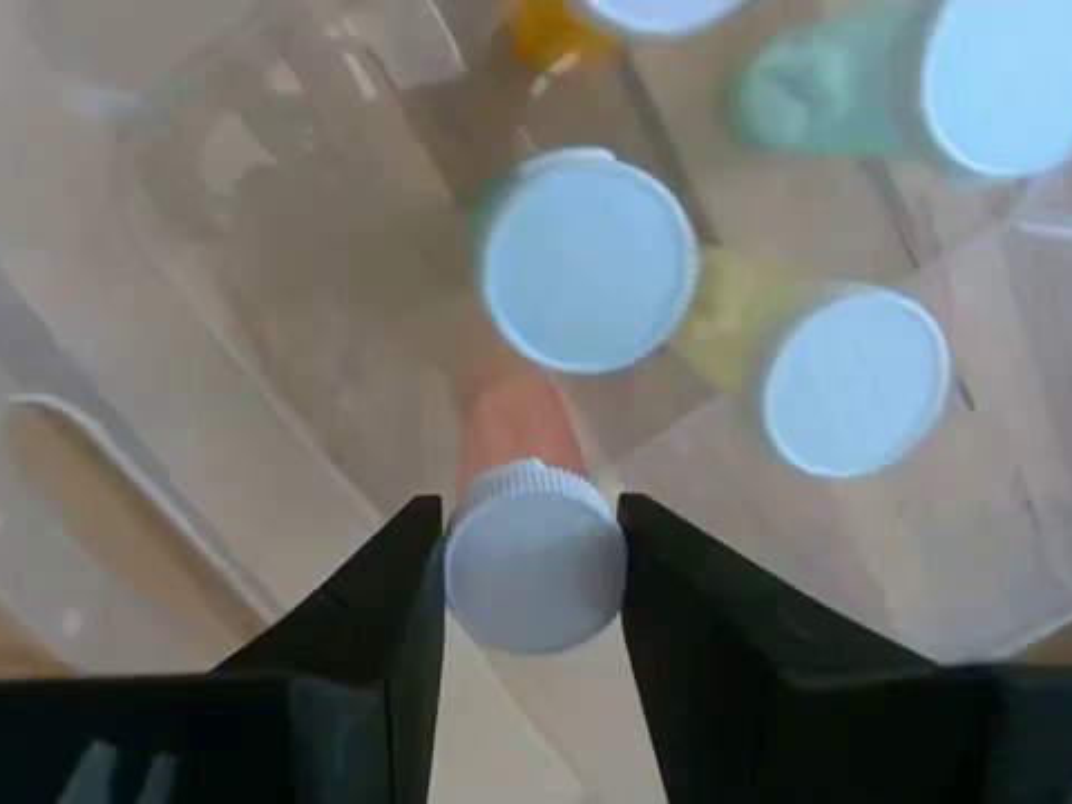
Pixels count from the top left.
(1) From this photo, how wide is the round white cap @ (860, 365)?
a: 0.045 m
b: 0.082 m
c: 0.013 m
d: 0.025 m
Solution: d
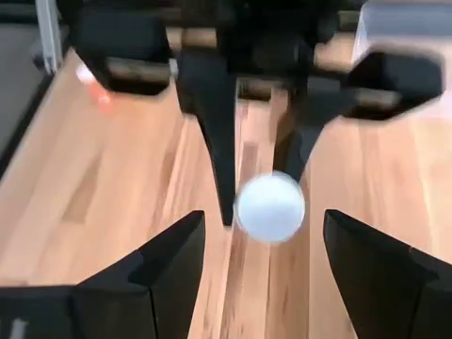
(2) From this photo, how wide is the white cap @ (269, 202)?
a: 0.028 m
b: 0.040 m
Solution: a
